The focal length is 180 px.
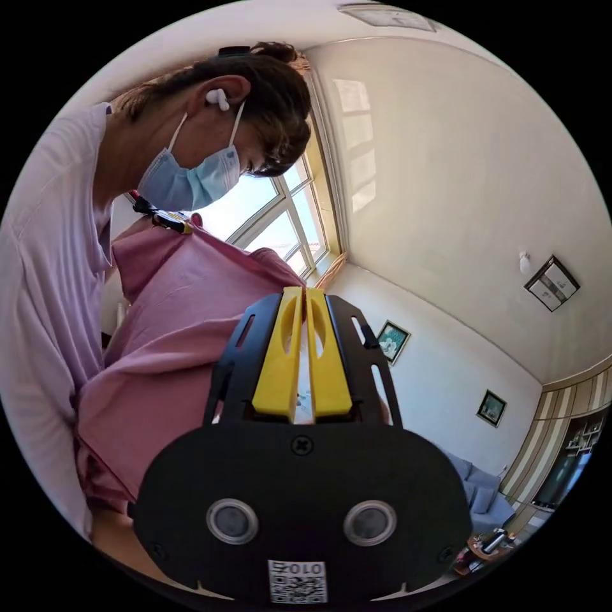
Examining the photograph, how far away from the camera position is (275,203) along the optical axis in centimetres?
188.2

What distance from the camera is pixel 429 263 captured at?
6.975ft

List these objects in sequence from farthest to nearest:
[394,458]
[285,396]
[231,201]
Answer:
[231,201] > [285,396] > [394,458]

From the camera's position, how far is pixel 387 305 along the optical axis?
286.5 centimetres

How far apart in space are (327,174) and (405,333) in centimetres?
261.7

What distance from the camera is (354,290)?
3118 mm

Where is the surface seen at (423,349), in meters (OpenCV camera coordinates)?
(1.845, 0.567, 2.445)

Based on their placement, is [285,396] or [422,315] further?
[422,315]

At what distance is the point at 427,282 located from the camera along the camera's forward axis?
7.837 feet

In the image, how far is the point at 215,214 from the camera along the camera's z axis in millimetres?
1459

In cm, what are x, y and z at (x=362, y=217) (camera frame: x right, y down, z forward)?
(82.2, -139.9, 235.5)

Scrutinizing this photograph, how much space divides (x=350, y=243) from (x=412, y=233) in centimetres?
119.5

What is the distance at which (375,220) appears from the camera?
2.24 metres

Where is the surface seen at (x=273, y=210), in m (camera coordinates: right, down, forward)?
(-0.394, -1.210, 1.896)

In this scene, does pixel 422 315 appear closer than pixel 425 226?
No

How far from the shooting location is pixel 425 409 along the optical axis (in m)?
2.10

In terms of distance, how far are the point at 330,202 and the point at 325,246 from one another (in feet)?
3.13

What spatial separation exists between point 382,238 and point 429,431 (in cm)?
299.8

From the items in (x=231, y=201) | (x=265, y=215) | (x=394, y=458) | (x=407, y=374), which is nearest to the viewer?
(x=394, y=458)

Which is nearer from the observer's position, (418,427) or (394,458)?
(394,458)

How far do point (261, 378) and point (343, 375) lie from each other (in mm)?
34

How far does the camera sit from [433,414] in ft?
6.64

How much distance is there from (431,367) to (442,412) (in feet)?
2.39
